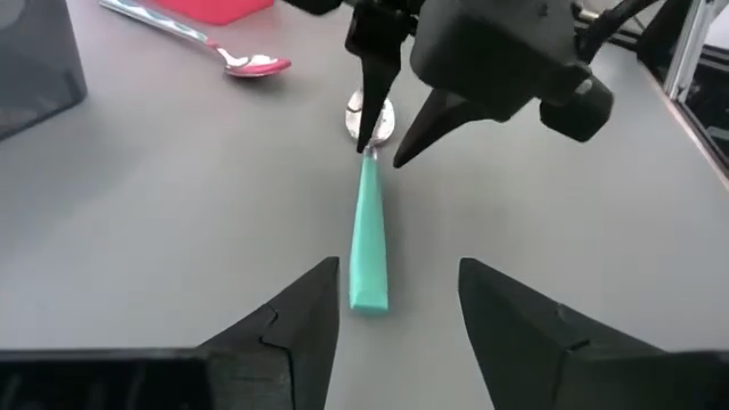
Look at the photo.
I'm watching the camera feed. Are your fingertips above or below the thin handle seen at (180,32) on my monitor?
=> Below.
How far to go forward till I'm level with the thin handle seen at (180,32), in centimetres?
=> 24.8 cm.
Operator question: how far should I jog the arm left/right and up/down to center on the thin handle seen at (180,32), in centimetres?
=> Left by 17.1 cm, then up by 9.0 cm.
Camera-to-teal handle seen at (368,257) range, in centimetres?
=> 18.7 cm.
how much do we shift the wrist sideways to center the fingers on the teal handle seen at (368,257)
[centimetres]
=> Left by 1.0 cm.
